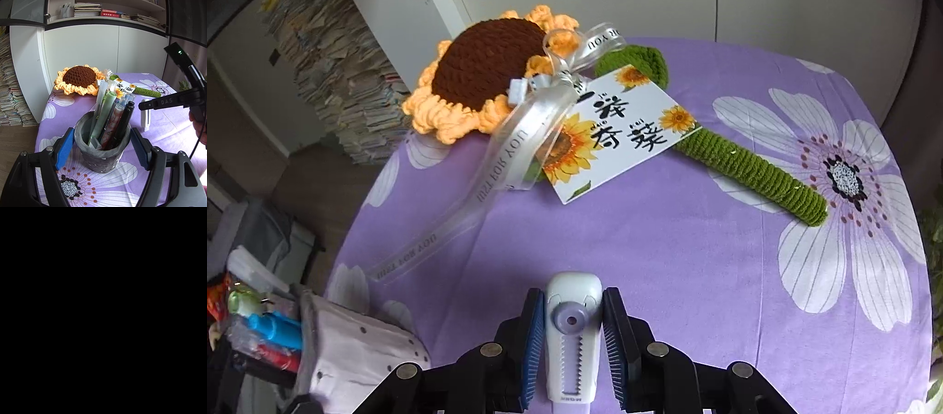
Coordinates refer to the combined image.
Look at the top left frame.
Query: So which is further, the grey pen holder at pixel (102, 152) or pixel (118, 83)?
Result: pixel (118, 83)
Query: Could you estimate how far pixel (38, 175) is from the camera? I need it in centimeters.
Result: 12.2cm
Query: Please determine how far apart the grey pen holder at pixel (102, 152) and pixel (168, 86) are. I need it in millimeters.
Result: 511mm
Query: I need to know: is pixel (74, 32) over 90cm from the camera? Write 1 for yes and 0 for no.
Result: 0
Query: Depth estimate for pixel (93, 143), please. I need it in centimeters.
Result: 11.8cm
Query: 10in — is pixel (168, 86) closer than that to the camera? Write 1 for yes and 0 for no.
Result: 0
